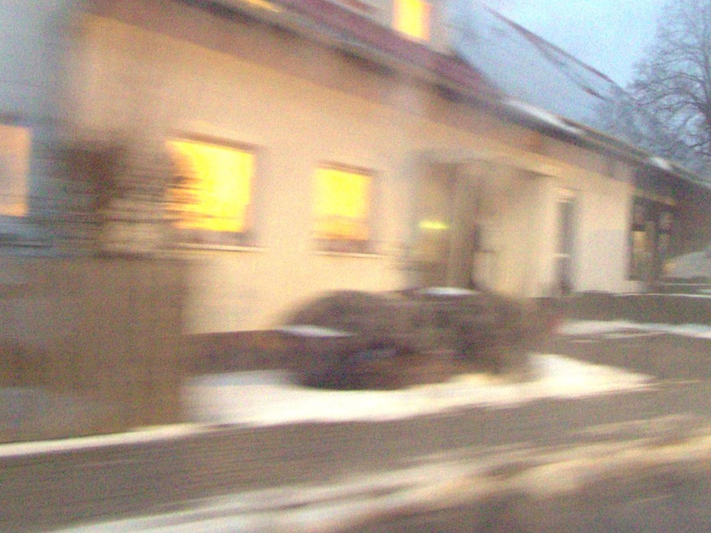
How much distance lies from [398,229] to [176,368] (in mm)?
5924

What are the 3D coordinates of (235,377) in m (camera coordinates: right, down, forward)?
(-1.17, 1.05, 7.02)

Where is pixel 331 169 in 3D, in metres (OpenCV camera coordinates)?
(-0.33, -1.27, 9.66)

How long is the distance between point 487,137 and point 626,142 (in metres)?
5.81

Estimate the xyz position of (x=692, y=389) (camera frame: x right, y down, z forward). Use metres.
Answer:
(3.68, 1.28, 7.66)

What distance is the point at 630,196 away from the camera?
17.8 metres

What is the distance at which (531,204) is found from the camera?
12285mm

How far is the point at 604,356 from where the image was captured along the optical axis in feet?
29.2

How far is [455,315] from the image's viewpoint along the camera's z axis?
735 centimetres

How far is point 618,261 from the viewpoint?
1779cm

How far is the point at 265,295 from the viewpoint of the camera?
8788 mm

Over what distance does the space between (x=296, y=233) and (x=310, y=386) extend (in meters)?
2.87

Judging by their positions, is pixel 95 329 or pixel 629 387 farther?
pixel 629 387

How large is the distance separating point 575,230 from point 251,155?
9.51 metres

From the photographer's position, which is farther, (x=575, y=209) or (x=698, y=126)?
(x=698, y=126)

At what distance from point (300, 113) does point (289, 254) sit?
174cm

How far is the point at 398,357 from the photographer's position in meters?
6.84

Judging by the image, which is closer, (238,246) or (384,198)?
(238,246)

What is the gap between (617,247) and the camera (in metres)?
17.8

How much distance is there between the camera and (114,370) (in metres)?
5.12

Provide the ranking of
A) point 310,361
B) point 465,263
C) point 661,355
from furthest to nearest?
point 465,263 → point 661,355 → point 310,361

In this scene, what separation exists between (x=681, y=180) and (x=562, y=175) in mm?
6061

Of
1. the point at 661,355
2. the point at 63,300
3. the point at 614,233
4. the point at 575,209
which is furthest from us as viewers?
the point at 614,233
